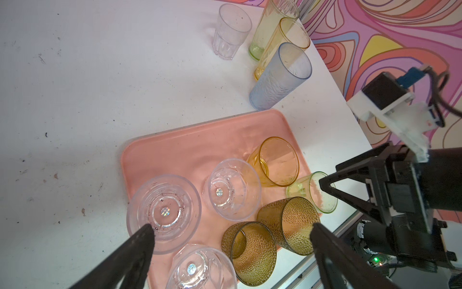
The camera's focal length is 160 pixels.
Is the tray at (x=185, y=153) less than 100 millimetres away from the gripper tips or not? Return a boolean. false
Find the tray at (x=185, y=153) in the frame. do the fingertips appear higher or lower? lower
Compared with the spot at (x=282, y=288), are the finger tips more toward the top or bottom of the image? top
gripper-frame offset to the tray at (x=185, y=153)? 90 millimetres to the left, 72 millimetres down, 208 millimetres forward
